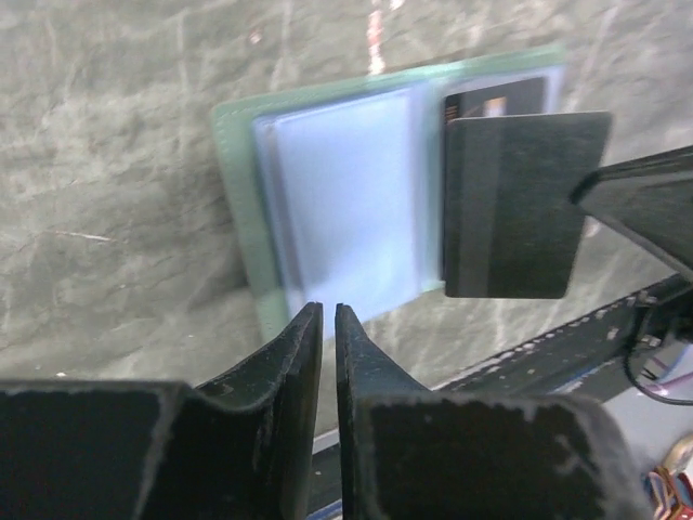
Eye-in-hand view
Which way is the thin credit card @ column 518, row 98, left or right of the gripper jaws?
right
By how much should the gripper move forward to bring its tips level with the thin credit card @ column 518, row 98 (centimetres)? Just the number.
8.5
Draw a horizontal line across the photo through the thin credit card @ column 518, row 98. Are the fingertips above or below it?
below
